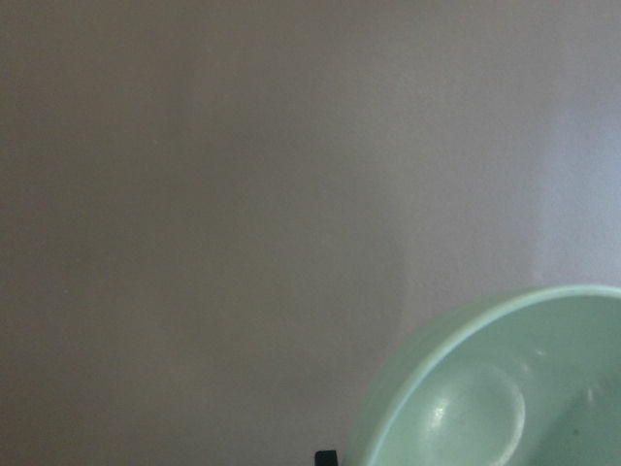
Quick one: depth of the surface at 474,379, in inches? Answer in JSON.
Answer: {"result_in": 8.3}
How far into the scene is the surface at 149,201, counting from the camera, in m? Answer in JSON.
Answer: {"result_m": 0.224}
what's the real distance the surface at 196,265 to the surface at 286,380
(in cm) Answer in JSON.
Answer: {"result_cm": 7.7}
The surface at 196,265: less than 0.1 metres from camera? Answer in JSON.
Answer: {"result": false}
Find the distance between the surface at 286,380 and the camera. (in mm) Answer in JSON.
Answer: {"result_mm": 240}
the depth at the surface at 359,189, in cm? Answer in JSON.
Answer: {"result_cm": 25.9}
